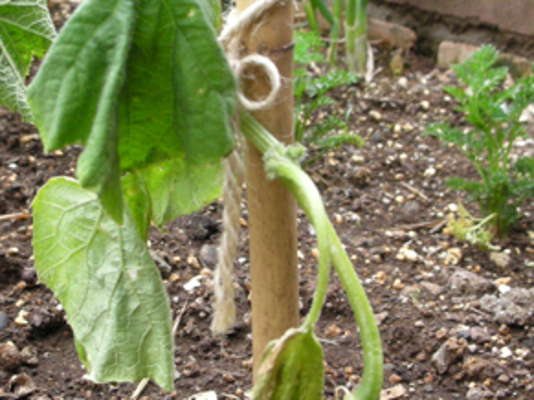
Need to know how long the wilted leaf at (103, 285) is before moving on. Reply in plain English. Answer: Measured along its longest side, the wilted leaf at (103, 285) is about 7.2 centimeters.
